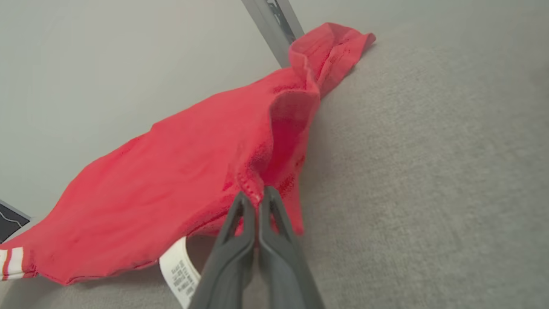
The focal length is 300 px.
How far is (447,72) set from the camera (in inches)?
7.71

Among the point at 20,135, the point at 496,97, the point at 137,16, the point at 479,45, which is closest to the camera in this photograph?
the point at 496,97

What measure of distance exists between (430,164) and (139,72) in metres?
0.627

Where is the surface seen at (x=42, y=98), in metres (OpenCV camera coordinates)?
(-0.555, -0.136, 0.677)

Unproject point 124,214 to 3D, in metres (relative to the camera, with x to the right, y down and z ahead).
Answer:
(-0.114, 0.045, 0.216)

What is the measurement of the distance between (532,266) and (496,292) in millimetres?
15

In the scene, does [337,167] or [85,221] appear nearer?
[337,167]

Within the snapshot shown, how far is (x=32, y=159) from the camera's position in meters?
0.801

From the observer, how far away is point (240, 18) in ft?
1.828

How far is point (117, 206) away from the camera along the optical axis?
0.223 meters

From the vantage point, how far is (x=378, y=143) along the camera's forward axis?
0.181 meters

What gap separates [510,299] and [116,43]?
2.261ft

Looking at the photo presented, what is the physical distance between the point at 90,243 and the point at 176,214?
0.295 feet

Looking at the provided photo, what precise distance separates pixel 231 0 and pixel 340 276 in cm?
53.3

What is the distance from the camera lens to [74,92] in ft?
2.176

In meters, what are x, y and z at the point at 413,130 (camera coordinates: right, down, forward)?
(0.077, -0.013, 0.174)

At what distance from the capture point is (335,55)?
0.882 feet

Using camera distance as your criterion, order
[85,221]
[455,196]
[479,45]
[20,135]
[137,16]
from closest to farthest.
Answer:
[455,196], [479,45], [85,221], [137,16], [20,135]

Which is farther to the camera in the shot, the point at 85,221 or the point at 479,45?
the point at 85,221

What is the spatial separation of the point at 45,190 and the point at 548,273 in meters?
1.128

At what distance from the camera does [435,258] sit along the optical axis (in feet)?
0.388

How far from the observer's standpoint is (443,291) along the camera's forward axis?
0.357 ft

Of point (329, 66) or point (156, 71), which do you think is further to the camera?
point (156, 71)
